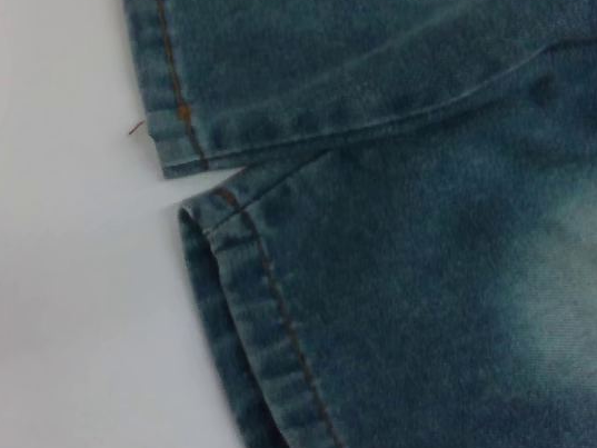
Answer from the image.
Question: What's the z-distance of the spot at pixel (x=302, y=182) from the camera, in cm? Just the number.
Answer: 24.4

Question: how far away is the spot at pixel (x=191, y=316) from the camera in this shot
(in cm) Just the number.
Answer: 23.9

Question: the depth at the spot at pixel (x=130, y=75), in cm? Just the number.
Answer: 25.7

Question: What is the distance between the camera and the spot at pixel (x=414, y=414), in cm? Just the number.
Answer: 22.8

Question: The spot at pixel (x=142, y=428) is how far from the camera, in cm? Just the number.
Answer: 23.2

